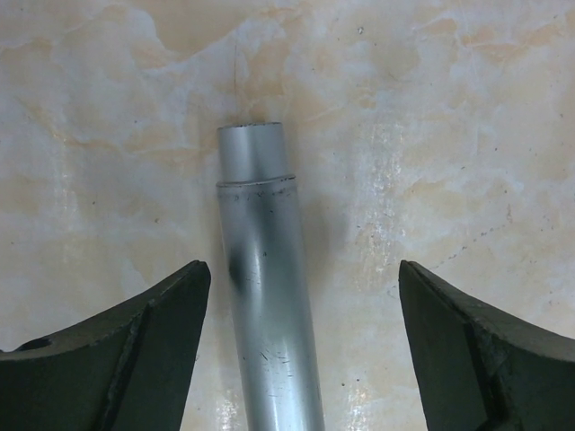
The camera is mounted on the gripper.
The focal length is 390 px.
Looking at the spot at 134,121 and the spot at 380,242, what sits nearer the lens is the spot at 134,121.
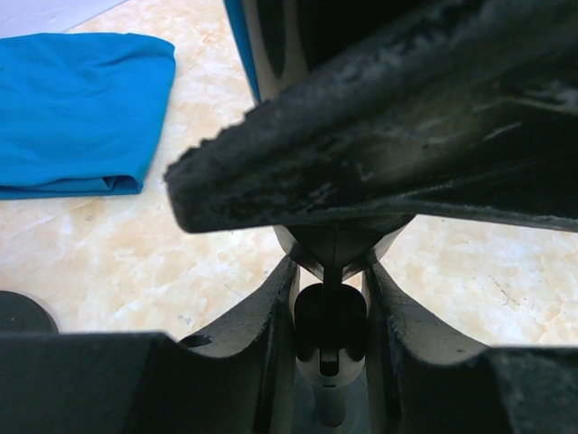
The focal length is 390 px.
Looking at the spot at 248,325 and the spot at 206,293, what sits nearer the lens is the spot at 248,325.
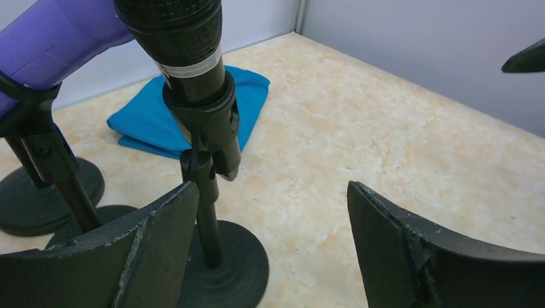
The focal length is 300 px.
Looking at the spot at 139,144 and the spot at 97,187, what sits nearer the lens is the spot at 97,187.
